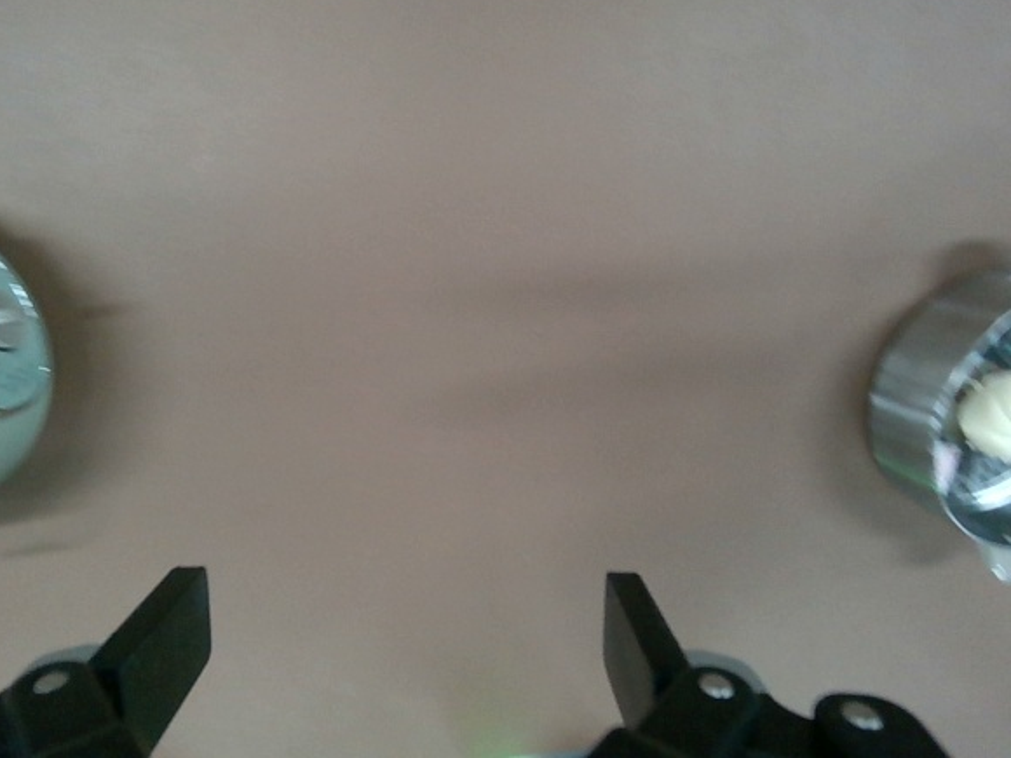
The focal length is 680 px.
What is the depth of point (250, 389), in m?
0.545
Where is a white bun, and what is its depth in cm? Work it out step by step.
Position in the image: (987, 415)
Opposite edges: (983, 380), (983, 452)
Span in pixels = 452 - 380 = 72 px
True span ≈ 6.5 cm
Distance = focal length * true span / span in pixels = 680 * 6.5 / 72 = 61.4 cm
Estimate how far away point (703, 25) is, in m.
0.514
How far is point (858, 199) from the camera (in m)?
0.563
